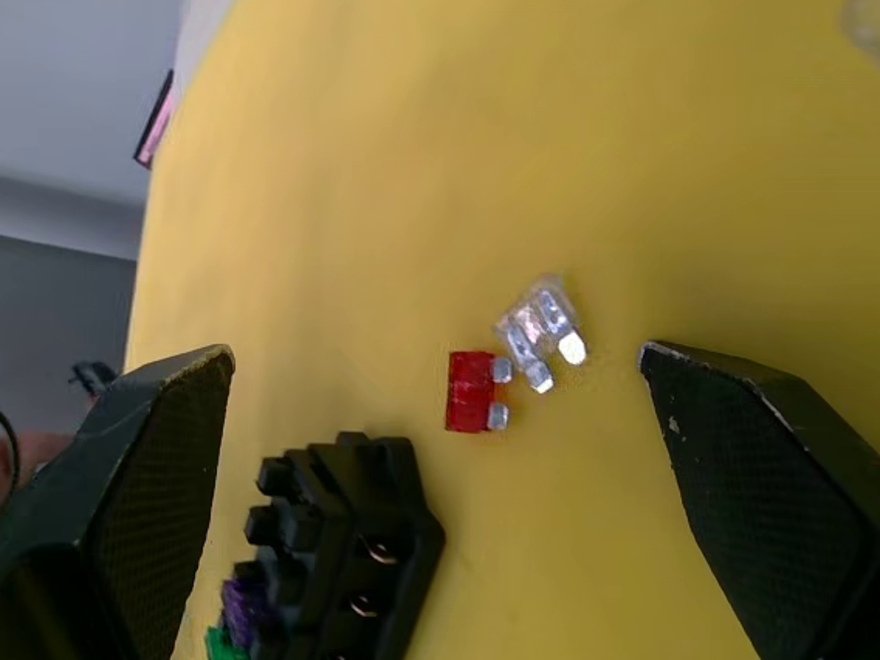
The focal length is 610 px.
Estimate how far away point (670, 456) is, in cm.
9.4
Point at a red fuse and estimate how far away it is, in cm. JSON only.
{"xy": [474, 411], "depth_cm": 13.4}
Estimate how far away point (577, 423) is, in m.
0.113
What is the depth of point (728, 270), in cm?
9.2
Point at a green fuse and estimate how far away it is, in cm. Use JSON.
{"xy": [226, 657], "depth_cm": 16.2}
